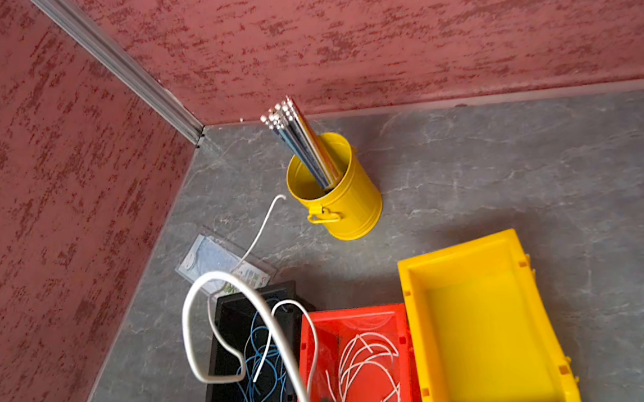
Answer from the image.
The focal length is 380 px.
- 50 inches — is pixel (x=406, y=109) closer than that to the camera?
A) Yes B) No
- A)
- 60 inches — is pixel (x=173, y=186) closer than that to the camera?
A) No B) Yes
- B)
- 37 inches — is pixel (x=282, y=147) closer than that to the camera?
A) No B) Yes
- B)
